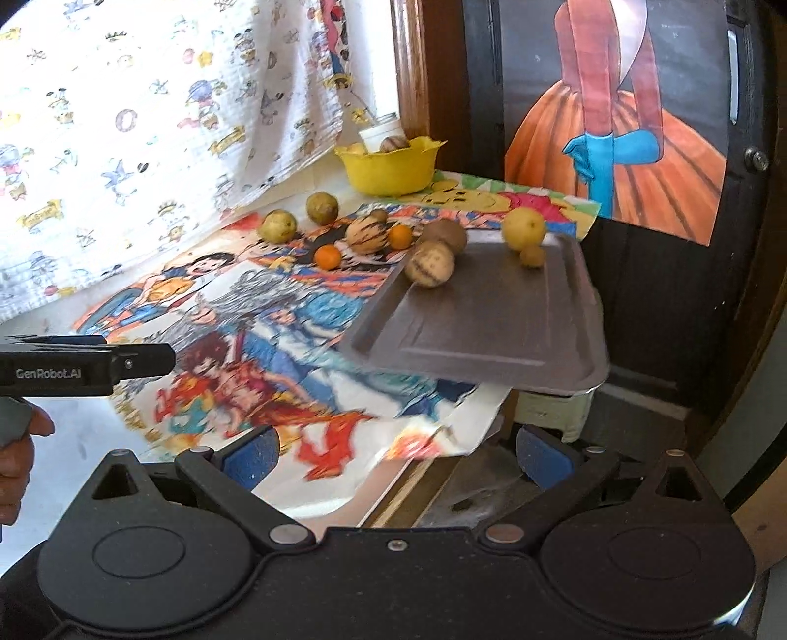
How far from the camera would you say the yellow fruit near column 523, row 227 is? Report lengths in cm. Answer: 38.8 cm
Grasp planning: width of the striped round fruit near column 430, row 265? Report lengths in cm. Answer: 4.3 cm
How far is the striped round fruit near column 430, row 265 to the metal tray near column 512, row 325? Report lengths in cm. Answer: 9.7 cm
